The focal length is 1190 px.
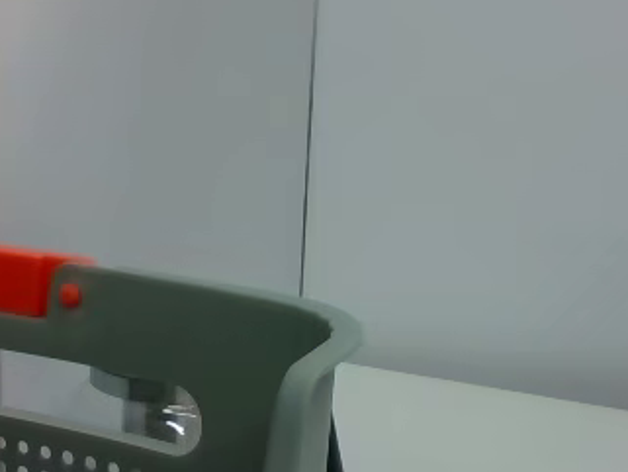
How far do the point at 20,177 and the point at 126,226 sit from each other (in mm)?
115

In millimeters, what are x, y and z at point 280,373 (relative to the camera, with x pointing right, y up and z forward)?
(-11, -45, 390)

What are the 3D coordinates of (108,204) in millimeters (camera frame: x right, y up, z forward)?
(-124, 19, 718)

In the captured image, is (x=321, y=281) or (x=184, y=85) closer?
(x=184, y=85)

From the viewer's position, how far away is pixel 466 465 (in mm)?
767

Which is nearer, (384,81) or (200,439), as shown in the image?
(200,439)

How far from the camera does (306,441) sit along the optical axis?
0.311m

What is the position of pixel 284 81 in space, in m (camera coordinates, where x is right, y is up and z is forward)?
(-0.023, 0.119, 0.934)

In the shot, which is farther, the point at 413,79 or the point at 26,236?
the point at 413,79

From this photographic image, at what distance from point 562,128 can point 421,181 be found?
0.377 ft

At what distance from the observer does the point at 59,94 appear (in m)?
0.660

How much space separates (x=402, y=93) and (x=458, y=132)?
2.14 inches

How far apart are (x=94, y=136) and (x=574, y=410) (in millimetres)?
413

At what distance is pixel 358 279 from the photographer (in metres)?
0.993

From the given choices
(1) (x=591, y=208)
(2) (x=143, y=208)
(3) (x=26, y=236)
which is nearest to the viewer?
(3) (x=26, y=236)

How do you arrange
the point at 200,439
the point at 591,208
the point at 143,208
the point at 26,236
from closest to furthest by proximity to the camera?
the point at 200,439 → the point at 26,236 → the point at 143,208 → the point at 591,208

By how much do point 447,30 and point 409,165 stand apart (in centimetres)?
10.7

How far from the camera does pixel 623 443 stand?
2.695ft

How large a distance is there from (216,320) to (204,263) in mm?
449

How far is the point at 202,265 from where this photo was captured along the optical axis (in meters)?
0.845

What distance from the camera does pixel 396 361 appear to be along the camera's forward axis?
994mm

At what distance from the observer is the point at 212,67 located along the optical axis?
0.821 m

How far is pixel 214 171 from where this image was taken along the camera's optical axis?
33.20 inches
